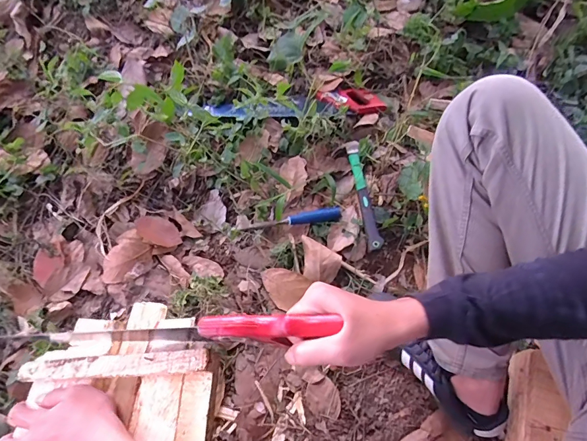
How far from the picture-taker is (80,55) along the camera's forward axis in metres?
0.870

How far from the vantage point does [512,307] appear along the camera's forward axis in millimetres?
332

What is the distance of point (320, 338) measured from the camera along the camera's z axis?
32.7 cm

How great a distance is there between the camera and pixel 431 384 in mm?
577

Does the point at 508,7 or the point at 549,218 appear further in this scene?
the point at 508,7

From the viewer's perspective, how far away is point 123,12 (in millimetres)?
1047

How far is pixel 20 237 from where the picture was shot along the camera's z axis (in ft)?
2.443

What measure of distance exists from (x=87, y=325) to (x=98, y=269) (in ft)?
0.849

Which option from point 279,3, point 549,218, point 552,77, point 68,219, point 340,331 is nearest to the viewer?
point 340,331

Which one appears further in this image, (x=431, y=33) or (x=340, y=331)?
(x=431, y=33)

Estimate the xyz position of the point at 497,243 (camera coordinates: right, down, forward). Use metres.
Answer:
(0.252, 0.029, 0.455)

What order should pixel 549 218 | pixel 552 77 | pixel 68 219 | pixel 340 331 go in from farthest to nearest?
pixel 552 77 → pixel 68 219 → pixel 549 218 → pixel 340 331

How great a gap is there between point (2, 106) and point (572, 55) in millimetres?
1308

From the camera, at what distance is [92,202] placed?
0.759m

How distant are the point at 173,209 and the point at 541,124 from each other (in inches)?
25.14

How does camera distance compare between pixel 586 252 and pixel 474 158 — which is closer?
pixel 586 252

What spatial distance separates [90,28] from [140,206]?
1.860ft

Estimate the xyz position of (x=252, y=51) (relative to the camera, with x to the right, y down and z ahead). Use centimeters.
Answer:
(-10.6, -43.4, 94.8)

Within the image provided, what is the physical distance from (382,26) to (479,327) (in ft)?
2.840

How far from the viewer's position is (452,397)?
0.558 meters

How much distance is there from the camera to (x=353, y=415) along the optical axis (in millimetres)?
629

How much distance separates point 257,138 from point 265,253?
26.0 centimetres

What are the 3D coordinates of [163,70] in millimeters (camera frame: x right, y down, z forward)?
(-326, -375, 923)
